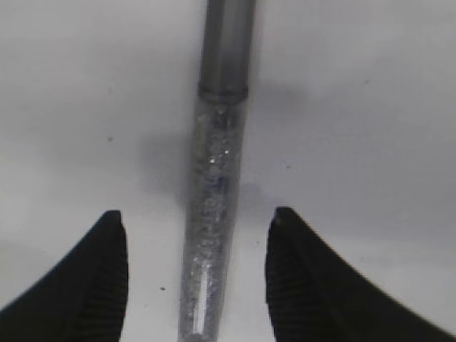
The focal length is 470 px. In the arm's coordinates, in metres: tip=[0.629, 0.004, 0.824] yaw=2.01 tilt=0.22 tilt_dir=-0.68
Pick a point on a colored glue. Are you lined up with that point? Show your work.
Colored glue: at (216, 200)
Spot straight below the gripper: (204, 185)
Gap right in the image ≈ 0.003 m
Gap up in the image ≈ -0.005 m
Image right, in the arm's axes = (cos(yaw), sin(yaw)) = (cos(2.01), sin(2.01)) = (-0.425, 0.905)
Image up, in the arm's axes = (-sin(yaw), cos(yaw)) = (-0.905, -0.425)
Move = gap right × image right + gap up × image up = 0.003 × (-0.425, 0.905) + (-0.005) × (-0.905, -0.425) = (0.003, 0.005) m
New position = tip + move = (0.629, 0.004) + (0.003, 0.005) = (0.632, 0.009) m
Length of the move = √(0.003² + 0.005²) = 0.006 m
Lined up (within 0.02 m)? 0.006 < 0.02, so yes
